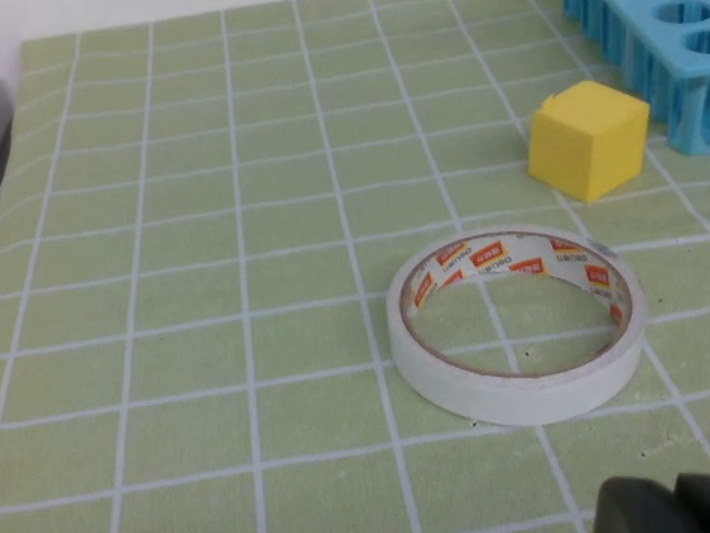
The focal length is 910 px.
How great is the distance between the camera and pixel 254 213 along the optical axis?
45.5 centimetres

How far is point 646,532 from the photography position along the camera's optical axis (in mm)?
97

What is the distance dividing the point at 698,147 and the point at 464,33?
19.7cm

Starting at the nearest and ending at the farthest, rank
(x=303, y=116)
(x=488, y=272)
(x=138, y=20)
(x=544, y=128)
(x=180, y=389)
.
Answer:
1. (x=180, y=389)
2. (x=488, y=272)
3. (x=544, y=128)
4. (x=303, y=116)
5. (x=138, y=20)

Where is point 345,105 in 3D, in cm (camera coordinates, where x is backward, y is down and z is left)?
(-53.7, -9.3, 0.5)

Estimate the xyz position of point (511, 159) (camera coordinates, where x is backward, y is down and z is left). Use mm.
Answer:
(-471, -54, -79)

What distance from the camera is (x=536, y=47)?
57.2 centimetres

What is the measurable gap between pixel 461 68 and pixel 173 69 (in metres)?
0.187

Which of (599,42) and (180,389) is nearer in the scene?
(180,389)

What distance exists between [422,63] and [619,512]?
0.489 meters

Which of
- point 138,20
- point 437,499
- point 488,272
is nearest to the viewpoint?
point 437,499

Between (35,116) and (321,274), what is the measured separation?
25.9cm

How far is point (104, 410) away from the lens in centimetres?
35.2

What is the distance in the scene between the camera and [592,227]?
1.370 ft

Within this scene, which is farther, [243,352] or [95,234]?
[95,234]

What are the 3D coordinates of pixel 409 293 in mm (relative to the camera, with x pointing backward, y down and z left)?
(-370, 11, -22)

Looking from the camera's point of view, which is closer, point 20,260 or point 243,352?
point 243,352

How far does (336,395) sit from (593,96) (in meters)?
0.192

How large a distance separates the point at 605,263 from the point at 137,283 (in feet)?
0.675

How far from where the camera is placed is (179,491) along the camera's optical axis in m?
0.316

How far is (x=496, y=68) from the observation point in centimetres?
55.5

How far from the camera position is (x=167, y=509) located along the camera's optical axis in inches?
12.21

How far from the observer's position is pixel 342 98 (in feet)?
1.792
